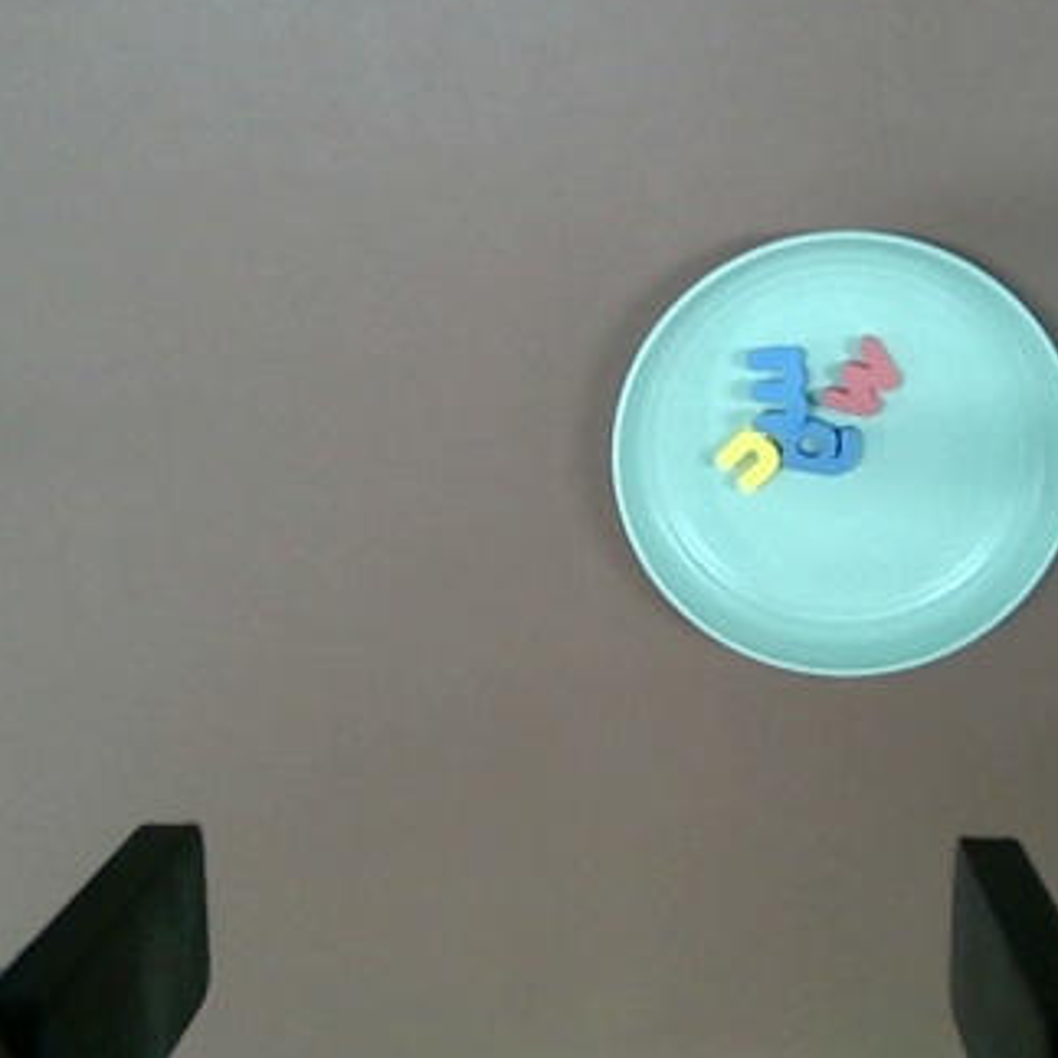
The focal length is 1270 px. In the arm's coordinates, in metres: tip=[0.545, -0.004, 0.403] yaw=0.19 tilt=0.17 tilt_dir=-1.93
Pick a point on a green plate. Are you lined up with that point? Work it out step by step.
Green plate: at (882, 568)
Going straight down, the gripper lands at: (720, 346)
Offset right in the image ≈ 0.072 m
Offset up in the image ≈ -0.102 m
Image right, in the arm's axes = (cos(yaw), sin(yaw)) = (cos(0.19), sin(0.19)) = (0.982, 0.189)
Image up, in the arm's axes = (-sin(yaw), cos(yaw)) = (-0.189, 0.982)
Move = offset right × image right + offset up × image up = 0.072 × (0.982, 0.189) + (-0.102) × (-0.189, 0.982) = (0.090, -0.087) m
Goal = tip + move = (0.545, -0.004) + (0.090, -0.087) = (0.635, -0.091) m
Distance to move = √(0.090² + (-0.087)²) = 0.125 m
Lined up (within 0.02 m)? 0.125 ≥ 0.02, so no
